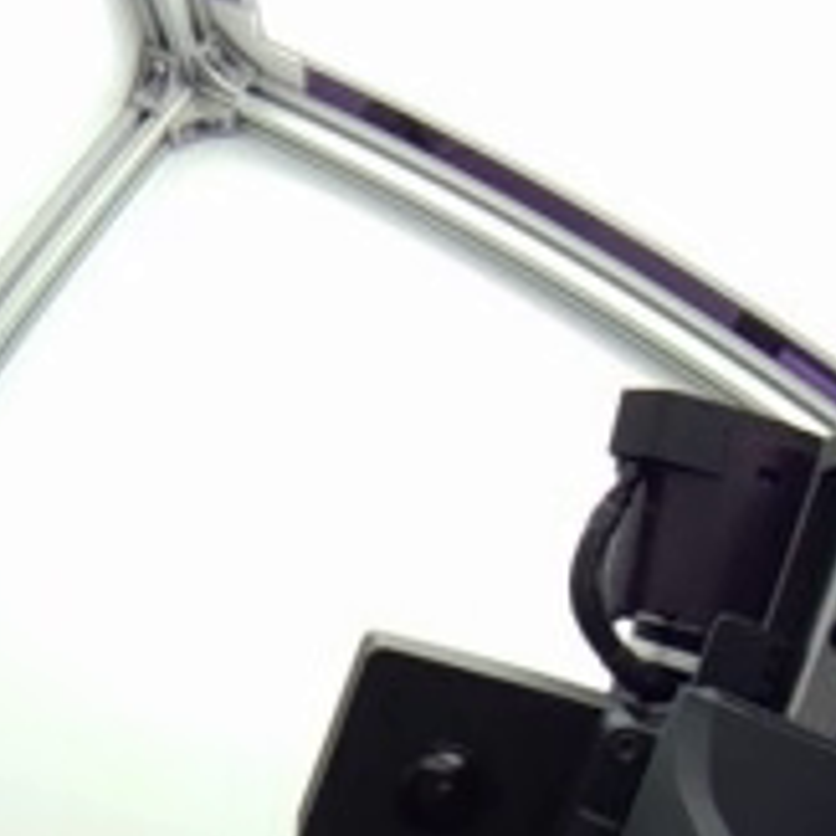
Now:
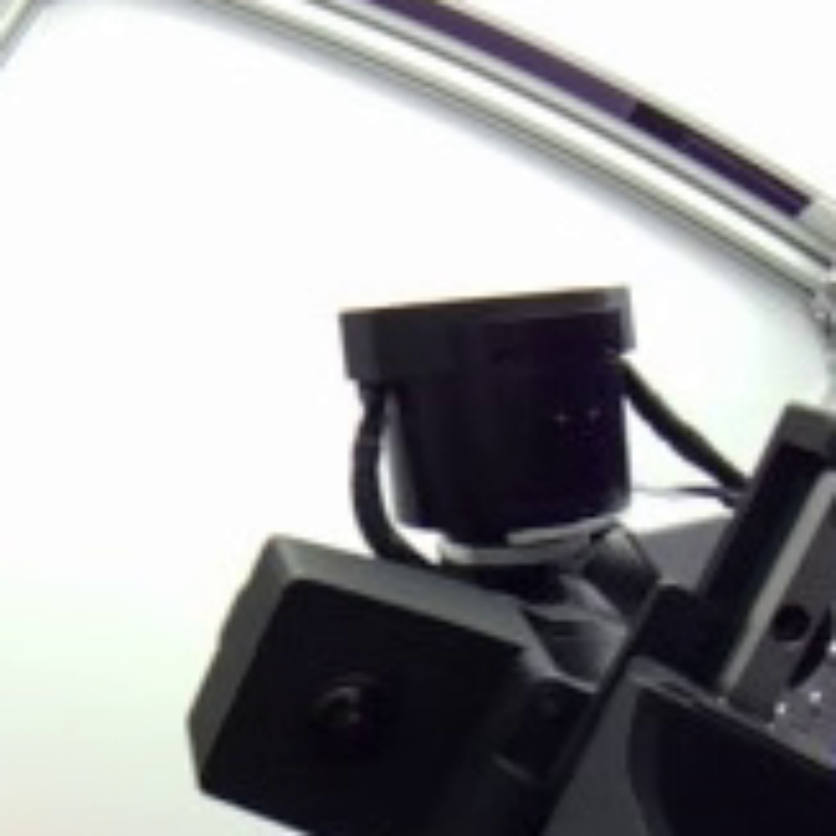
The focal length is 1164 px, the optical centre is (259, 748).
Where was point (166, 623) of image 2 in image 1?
[222, 779]
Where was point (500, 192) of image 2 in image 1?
[594, 384]
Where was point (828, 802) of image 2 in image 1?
moved
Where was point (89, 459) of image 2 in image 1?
[166, 609]
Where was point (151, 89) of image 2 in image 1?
[265, 248]
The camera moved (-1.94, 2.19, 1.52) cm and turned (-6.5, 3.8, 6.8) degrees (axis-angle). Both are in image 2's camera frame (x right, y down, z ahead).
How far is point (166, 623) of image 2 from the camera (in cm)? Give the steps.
In image 1: (222, 779)
Lens distortion: small
Without the rotation = (222, 779) rotated by (6.5, -3.8, -6.8) degrees = (140, 656)
Shift in y = 656 - 623 = 33 px
Pixels from centre = 656 - 748 = -92 px
Depth = (focal length · move down - pixels from centre · move ahead) / shift = (1164 · 2.19 - (-92) · 1.52) / 33 = (2549.16 - (-139.84)) / 33 = 2689 / 33 = 81.5 cm
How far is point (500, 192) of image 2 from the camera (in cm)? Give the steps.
In image 1: (594, 384)
Lens distortion: too large to triangulate
Depth by eye ≈ 77.2 cm
